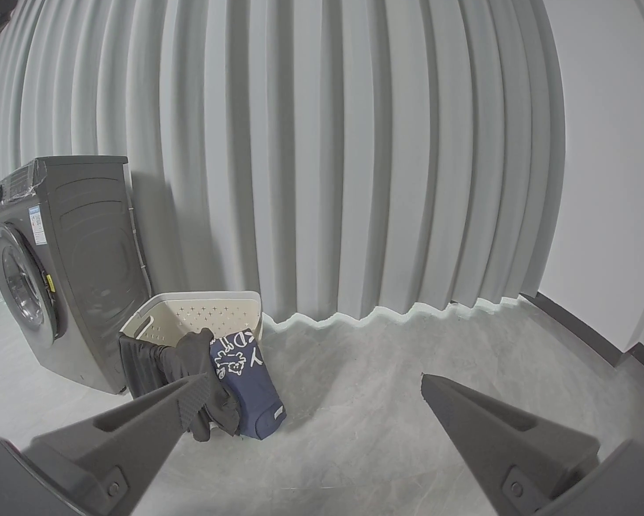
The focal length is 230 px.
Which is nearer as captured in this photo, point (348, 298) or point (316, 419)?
point (316, 419)

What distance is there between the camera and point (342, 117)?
87.0cm

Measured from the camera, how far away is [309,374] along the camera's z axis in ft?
2.668

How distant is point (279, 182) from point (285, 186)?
1.16 inches

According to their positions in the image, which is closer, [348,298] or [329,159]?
[329,159]

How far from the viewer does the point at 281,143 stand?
853 millimetres

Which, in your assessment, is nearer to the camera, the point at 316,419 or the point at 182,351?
the point at 182,351

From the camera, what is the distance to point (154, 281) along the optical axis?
3.118ft

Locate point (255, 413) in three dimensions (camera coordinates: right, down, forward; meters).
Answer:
(-0.153, 0.368, 0.464)

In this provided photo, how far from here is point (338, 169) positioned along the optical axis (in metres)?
0.931

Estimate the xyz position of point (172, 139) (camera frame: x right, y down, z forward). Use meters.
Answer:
(-0.611, -0.496, 0.772)

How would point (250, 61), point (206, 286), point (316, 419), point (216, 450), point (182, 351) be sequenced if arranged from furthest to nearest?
point (206, 286)
point (250, 61)
point (316, 419)
point (216, 450)
point (182, 351)

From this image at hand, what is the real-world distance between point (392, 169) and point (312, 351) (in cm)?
87.2

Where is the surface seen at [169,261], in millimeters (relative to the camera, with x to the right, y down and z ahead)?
(-751, 14, 998)

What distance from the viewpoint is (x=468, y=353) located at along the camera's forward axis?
0.874 meters

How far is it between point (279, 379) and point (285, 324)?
1.168 ft

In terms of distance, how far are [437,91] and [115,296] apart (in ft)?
5.106

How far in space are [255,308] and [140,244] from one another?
27.48 inches

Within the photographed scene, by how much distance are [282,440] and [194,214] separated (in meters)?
0.936

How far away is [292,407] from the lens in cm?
66.5

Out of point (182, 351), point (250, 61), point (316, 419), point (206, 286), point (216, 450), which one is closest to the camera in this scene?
point (182, 351)

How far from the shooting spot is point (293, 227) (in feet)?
3.288

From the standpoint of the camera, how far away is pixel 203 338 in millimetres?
462
